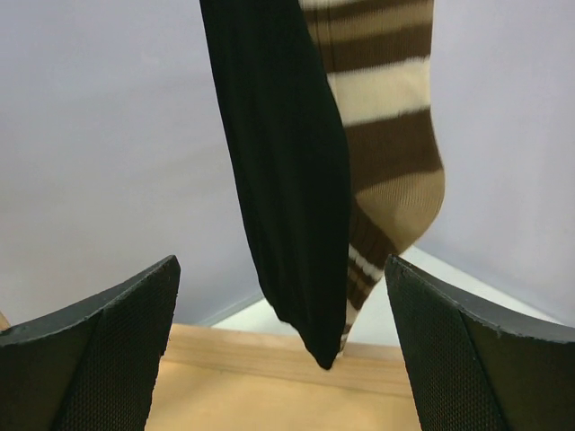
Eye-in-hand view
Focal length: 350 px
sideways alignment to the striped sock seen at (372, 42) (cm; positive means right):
4
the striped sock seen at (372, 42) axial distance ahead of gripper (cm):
8
